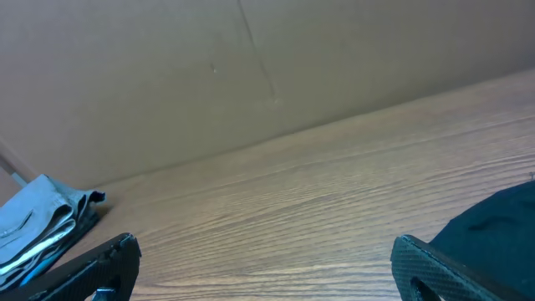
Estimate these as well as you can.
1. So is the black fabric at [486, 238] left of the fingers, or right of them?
right
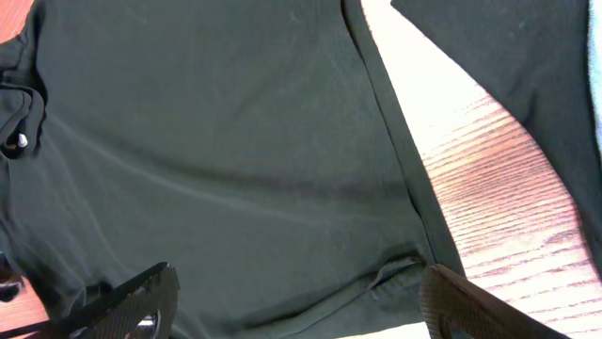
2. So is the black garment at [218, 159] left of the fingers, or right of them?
left
